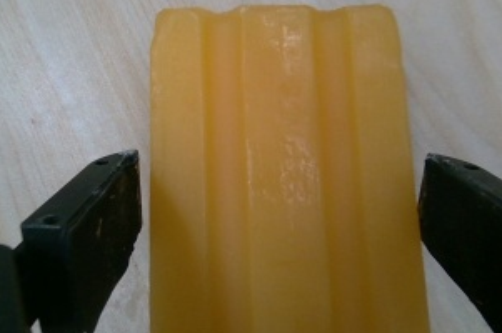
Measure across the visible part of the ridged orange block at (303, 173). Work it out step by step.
Physical size ≈ 6.1 cm
Endpoints: (150, 173), (412, 173)
Size in the image = 412 - 150 = 262 px
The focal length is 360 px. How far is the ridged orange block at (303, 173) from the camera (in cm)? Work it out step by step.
Depth = focal length × physical size / size in the image = 360 × 6.1 / 262 = 8.4 cm
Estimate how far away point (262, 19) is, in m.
0.104
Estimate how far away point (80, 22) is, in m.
0.134
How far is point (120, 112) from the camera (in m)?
0.129
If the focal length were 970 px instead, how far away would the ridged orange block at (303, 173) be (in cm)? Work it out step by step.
Depth = focal length × physical size / size in the image = 970 × 6.1 / 262 = 22.6 cm
